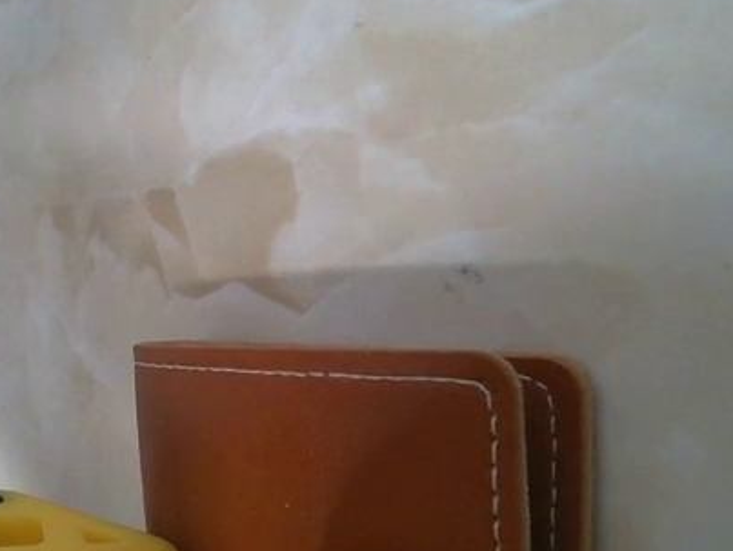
Please compute the straight-line distance between the spot at pixel (x=328, y=437) and the spot at pixel (x=393, y=280). In metres, please. Answer in JSON. -> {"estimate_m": 0.026}
Please compute the straight-line distance between the spot at pixel (x=361, y=117) and the spot at pixel (x=193, y=322). In metres, please. Answer in JSON. -> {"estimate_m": 0.051}
Please compute the straight-line distance between the spot at pixel (x=130, y=508) and the spot at pixel (x=670, y=133). In metres, please. Answer in JSON. -> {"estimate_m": 0.124}
Report the depth value at the spot at pixel (x=130, y=508). In metres, please. Answer in JSON. -> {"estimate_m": 0.146}
Identify the one closer to the camera: the spot at pixel (x=655, y=264) or the spot at pixel (x=193, y=322). Answer in JSON. -> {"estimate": "spot at pixel (x=655, y=264)"}
